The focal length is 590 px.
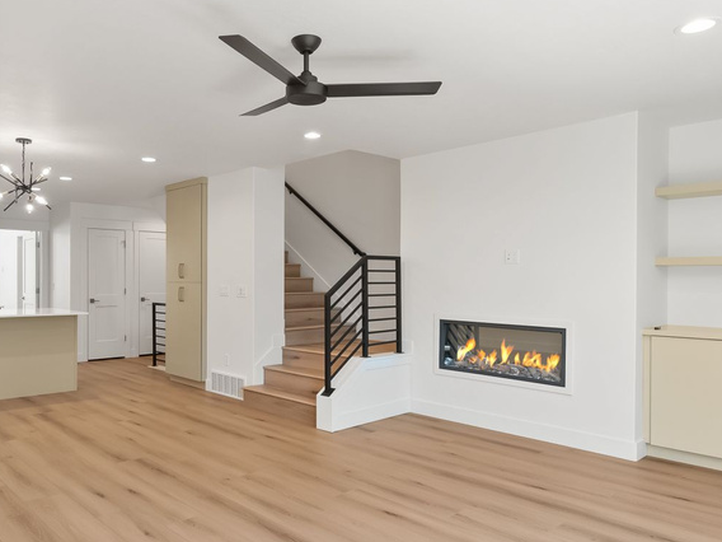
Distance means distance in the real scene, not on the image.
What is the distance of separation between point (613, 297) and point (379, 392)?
205 cm

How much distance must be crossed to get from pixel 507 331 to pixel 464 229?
3.11ft

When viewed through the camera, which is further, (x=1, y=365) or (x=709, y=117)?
(x=1, y=365)

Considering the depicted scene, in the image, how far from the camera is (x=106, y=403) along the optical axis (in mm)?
5642

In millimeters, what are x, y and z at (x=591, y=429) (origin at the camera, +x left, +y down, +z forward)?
(-1673, 1182, 4614)

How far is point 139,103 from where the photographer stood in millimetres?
3856

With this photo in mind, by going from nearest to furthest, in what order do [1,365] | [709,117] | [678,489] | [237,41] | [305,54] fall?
[237,41]
[305,54]
[678,489]
[709,117]
[1,365]

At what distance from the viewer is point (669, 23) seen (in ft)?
9.79

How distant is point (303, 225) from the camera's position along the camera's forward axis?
26.2 ft

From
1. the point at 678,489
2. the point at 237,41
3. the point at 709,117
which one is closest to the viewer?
the point at 237,41

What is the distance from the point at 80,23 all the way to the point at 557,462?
398 cm

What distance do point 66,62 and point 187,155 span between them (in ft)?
8.02

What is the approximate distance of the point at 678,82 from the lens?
383 cm

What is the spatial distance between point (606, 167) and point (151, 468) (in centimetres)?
383

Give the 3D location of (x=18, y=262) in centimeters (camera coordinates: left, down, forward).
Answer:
(562, -14, 907)

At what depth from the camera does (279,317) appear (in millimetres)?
6414

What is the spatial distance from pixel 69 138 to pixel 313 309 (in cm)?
348

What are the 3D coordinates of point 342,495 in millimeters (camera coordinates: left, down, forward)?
(123, 1326, 3459)

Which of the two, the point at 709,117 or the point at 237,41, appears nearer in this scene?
the point at 237,41

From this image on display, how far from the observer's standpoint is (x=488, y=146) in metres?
5.20

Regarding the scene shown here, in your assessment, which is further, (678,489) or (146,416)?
(146,416)

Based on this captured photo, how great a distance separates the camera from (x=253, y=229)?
6.14m

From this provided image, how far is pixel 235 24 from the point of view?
273 cm
